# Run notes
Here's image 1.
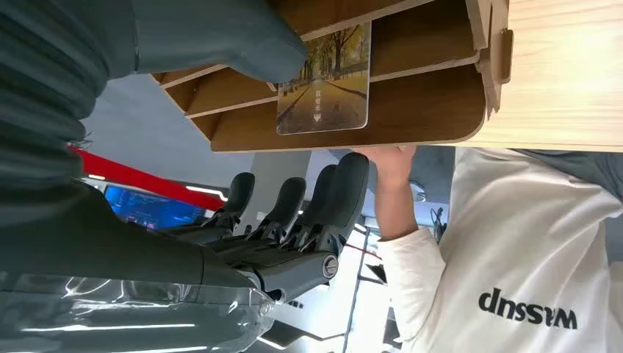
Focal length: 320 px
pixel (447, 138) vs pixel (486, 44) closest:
pixel (486, 44)
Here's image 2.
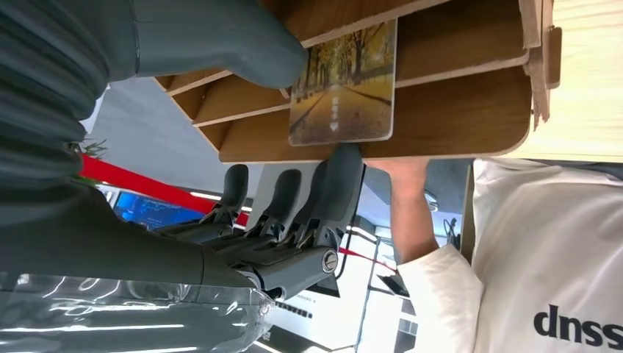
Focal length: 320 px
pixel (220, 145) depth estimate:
9.9 inches
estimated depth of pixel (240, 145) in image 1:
9.6 inches
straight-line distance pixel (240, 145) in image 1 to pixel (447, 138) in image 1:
6.0 inches
